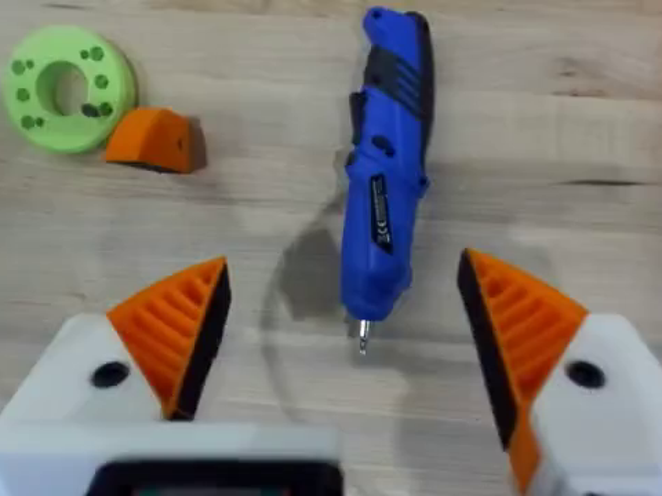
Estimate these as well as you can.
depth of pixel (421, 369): 14.6 inches
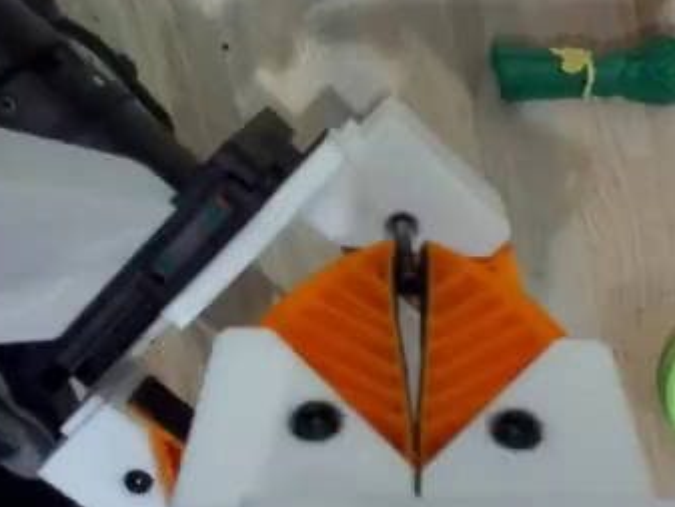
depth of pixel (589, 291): 15.8 inches
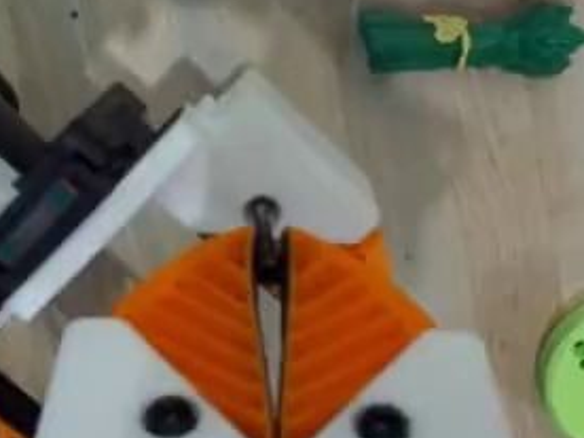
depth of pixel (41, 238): 7.8 inches
